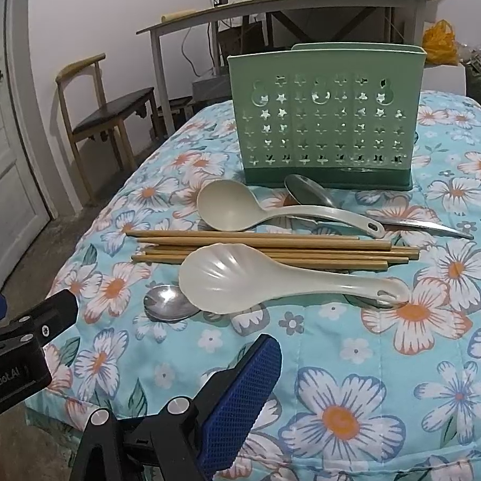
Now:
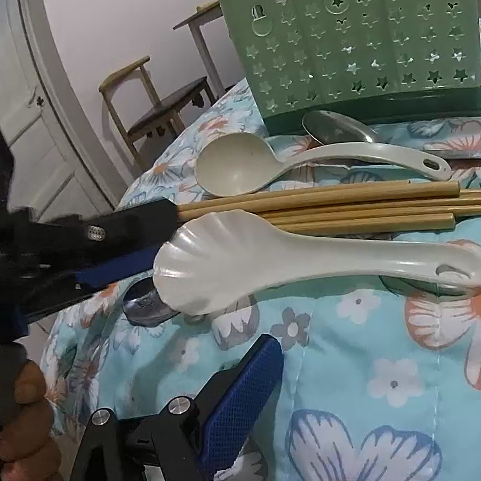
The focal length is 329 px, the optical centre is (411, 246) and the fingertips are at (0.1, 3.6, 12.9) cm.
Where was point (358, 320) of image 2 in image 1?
[333, 318]
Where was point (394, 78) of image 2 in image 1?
[349, 156]
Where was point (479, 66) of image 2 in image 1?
[411, 152]
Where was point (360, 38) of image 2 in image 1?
[331, 125]
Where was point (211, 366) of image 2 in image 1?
[232, 349]
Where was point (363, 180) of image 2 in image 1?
[327, 233]
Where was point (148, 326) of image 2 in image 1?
[169, 322]
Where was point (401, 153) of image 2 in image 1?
[353, 217]
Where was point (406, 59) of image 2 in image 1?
[360, 145]
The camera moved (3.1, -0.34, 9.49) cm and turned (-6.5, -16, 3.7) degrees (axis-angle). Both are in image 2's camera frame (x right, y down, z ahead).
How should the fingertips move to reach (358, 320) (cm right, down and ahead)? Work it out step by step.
In image 1: (333, 318)
Lens distortion: small
Without the rotation = (333, 318) rotated by (6.5, 16, -3.7) degrees = (430, 280)
Parallax in x = 430 - 358 = 72 px
Pixels from centre = 430 - 411 = 19 px
Depth = (focal length · move right - pixels from centre · move ahead) / parallax = (329 · 3.1 - 19 · 9.49) / 72 = (1019.9 - 180.31) / 72 = 839.59 / 72 = 11.7 cm
Right of the camera = (x - centre x) · depth / focal length = (358 - 411) · 11.7 / 329 = -1.9 cm
Down from the camera = (y - centre y) · depth / focal length = (320 - 246) · 11.7 / 329 = 2.6 cm
From the fingertips = (right, down, depth) - fingertips = (-1.9, 2.6, 11.7) - (0.1, 3.6, 12.9) = (-2.0, -1.0, -1.2) cm
Between the fingers? maybe
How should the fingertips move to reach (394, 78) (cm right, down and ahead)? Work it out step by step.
In image 1: (349, 156)
Lens distortion: large, but it mostly cancels out here
Without the rotation = (349, 156) rotated by (6.5, 16, -3.7) degrees = (434, 117)
Parallax in x = 434 - 394 = 40 px
Pixels from centre = 434 - 411 = 23 px
Depth = (focal length · move right - pixels from centre · move ahead) / parallax = (329 · 3.1 - 23 · 9.49) / 40 = (1019.9 - 218.27) / 40 = 801.63 / 40 = 20.0 cm
Right of the camera ≈ -1.2 cm
Down from the camera ≈ -11.2 cm
From the fingertips = (right, down, depth) - fingertips = (-1.2, -11.2, 20.0) - (0.1, 3.6, 12.9) = (-1.3, -14.8, 7.1) cm
Between the fingers? no
